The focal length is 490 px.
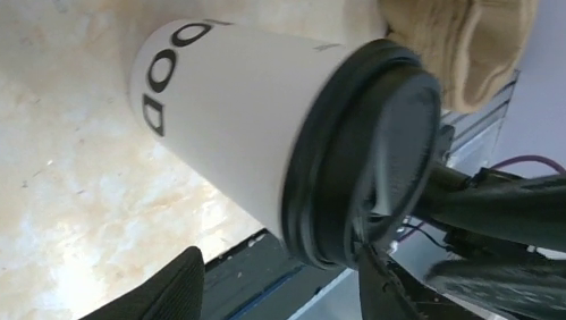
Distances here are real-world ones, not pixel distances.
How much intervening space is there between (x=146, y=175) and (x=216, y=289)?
125 mm

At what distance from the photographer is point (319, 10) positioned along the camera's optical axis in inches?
12.45

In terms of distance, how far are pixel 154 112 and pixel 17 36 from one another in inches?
2.31

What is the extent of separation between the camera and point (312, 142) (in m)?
0.156

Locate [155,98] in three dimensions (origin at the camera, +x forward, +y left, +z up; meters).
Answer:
(0.213, 0.055, 0.026)

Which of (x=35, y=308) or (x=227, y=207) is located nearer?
(x=35, y=308)

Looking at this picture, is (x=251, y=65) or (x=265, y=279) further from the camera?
(x=265, y=279)

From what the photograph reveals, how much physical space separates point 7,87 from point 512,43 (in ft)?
1.154

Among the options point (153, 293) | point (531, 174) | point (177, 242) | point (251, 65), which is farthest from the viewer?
point (531, 174)

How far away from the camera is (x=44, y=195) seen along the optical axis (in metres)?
0.217

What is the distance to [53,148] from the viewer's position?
0.212m

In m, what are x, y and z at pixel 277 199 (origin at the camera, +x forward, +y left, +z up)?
(0.163, 0.002, -0.013)

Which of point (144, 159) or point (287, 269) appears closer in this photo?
point (144, 159)

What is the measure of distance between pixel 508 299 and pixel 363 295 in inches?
1.65

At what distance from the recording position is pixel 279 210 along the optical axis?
0.536 feet

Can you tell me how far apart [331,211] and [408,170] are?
5.0 cm

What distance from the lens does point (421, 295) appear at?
0.100m

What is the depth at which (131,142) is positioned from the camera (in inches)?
9.55

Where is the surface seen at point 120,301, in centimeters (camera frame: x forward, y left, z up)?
(9.8, 3.3, -2.9)

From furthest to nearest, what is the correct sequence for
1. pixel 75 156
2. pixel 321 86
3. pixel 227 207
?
pixel 227 207 → pixel 75 156 → pixel 321 86

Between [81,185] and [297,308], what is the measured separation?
279 mm

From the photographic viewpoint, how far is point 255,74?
18.0 cm

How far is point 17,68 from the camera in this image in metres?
0.189
